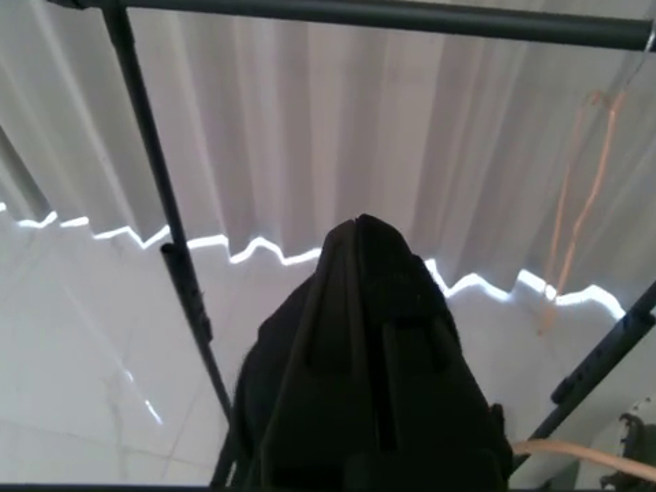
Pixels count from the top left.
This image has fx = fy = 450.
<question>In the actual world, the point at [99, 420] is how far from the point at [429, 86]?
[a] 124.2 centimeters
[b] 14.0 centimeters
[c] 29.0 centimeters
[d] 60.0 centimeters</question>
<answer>[a]</answer>
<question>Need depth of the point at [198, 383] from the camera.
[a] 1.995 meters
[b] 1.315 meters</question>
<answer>[b]</answer>
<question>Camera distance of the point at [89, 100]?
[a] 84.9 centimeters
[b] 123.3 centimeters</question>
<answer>[b]</answer>
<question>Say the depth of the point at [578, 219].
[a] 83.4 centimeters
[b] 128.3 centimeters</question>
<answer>[b]</answer>
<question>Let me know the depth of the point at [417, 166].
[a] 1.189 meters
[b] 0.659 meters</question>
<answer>[a]</answer>
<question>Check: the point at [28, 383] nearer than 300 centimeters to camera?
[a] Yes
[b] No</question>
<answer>[a]</answer>
